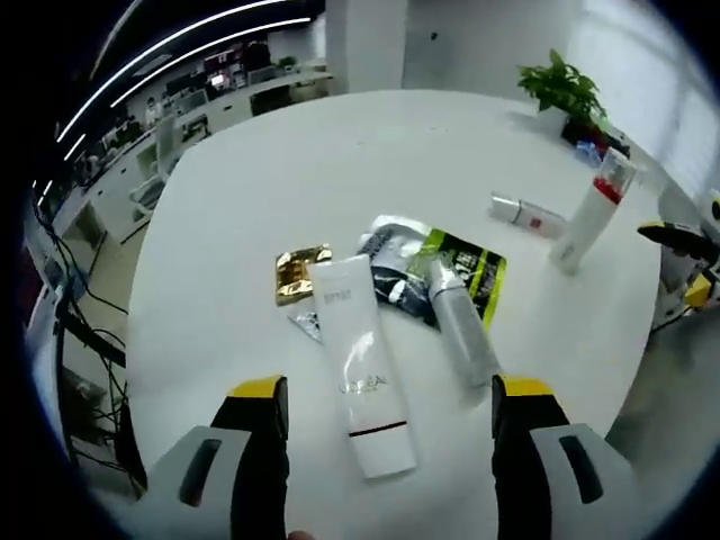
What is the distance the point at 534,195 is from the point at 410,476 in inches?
17.23

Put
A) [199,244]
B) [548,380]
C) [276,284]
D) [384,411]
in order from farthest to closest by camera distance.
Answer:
[199,244], [276,284], [548,380], [384,411]

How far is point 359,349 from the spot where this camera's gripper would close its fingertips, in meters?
0.046

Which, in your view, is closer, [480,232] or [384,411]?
[384,411]

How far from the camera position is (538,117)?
2.095 ft

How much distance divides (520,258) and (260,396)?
0.287m

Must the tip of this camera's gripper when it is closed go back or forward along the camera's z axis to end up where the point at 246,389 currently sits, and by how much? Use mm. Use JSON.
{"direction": "back", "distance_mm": 42}

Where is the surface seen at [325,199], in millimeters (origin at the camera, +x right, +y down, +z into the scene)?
(-80, -106, 310)

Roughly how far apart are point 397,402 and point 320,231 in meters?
0.207

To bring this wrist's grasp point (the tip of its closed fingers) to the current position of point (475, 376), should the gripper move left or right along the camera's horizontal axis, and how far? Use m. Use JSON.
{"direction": "right", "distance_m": 0.067}

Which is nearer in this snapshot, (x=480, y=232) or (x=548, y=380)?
(x=548, y=380)

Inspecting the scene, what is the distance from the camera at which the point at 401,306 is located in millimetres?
211

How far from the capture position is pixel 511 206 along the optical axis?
27.3cm

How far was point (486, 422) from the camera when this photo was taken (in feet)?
0.504

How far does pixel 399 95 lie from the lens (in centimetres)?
74.4

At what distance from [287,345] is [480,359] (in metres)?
0.159

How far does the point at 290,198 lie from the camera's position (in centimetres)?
31.5

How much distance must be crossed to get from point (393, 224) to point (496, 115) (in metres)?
0.791

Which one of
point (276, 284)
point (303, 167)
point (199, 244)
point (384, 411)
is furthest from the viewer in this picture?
point (303, 167)

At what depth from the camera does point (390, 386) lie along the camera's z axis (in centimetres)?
15.1

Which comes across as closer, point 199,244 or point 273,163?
point 199,244

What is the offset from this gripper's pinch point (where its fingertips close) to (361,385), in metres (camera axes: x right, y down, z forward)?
(-0.012, 0.022, 0.024)

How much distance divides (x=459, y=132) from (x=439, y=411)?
1.919ft

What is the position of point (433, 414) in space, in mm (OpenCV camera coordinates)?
(39, 107, 161)

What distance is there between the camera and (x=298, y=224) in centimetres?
28.1

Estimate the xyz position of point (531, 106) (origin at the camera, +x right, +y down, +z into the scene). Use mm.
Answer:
(1003, -1159, 1066)

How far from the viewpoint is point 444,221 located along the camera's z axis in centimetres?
28.6
